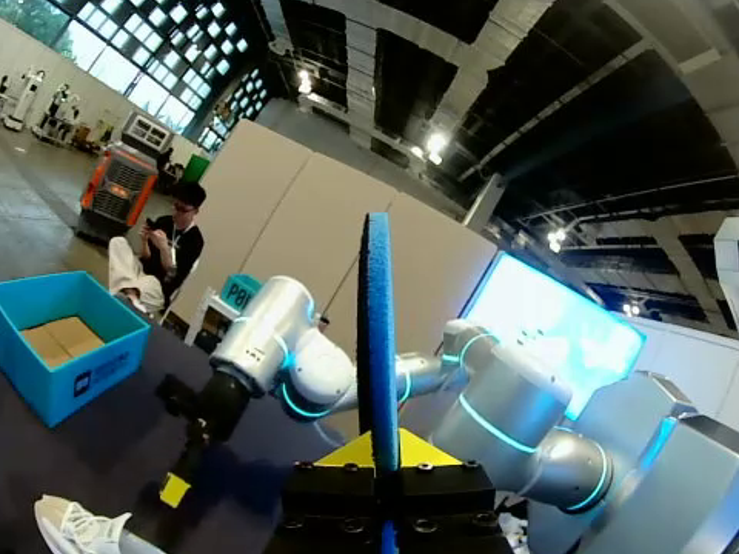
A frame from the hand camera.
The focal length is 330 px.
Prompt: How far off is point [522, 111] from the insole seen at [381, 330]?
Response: around 538.7 centimeters

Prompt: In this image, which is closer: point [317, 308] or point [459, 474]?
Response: point [459, 474]

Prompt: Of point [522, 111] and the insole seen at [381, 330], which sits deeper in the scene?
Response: point [522, 111]

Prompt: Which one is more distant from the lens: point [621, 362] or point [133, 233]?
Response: point [133, 233]

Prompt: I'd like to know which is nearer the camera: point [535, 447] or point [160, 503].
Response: point [535, 447]

